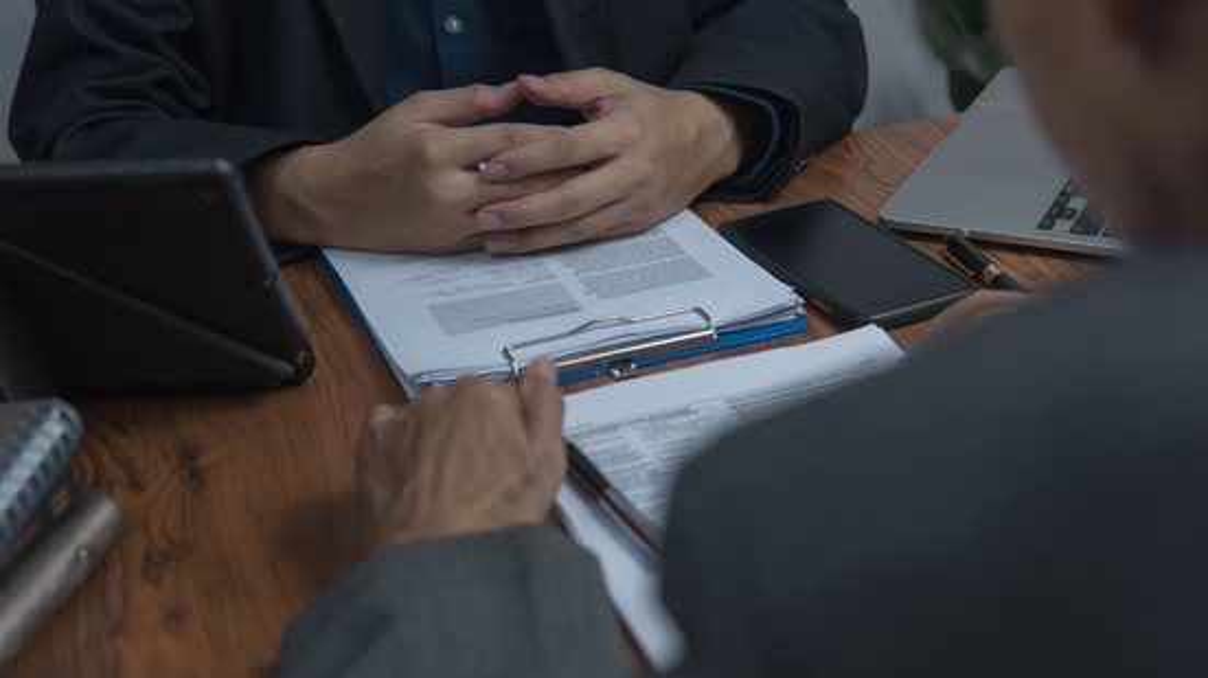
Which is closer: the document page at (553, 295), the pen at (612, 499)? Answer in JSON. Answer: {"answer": "pen"}
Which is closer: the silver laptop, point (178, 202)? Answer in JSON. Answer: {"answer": "point (178, 202)"}
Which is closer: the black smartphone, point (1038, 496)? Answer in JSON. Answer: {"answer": "point (1038, 496)"}
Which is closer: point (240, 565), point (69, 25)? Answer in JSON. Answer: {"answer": "point (240, 565)"}
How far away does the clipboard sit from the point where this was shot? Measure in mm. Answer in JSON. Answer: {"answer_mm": 1117}
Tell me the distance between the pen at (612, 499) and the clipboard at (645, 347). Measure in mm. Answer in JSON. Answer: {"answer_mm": 141}
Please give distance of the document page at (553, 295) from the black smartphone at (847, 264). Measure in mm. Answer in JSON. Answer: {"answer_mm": 159}
